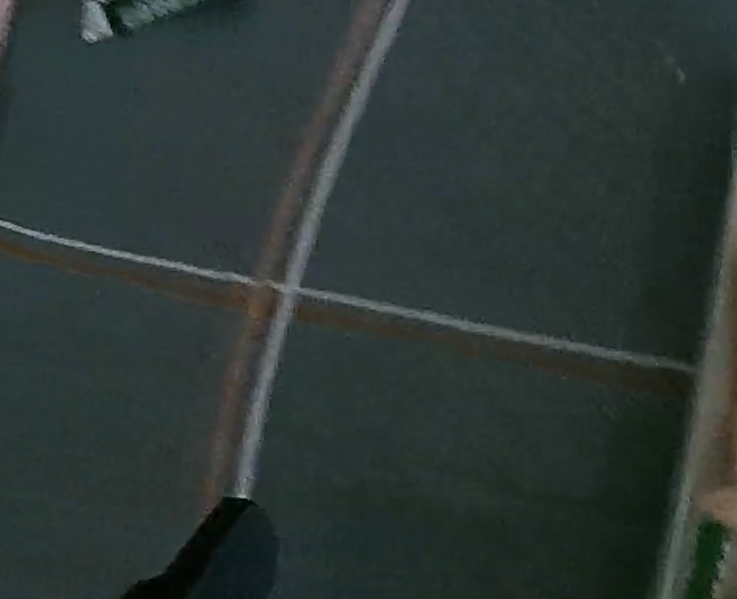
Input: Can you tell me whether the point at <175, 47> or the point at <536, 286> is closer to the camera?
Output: The point at <536, 286>.
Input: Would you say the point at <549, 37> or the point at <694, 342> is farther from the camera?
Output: The point at <549, 37>.
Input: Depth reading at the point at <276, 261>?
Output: About 0.218 metres.
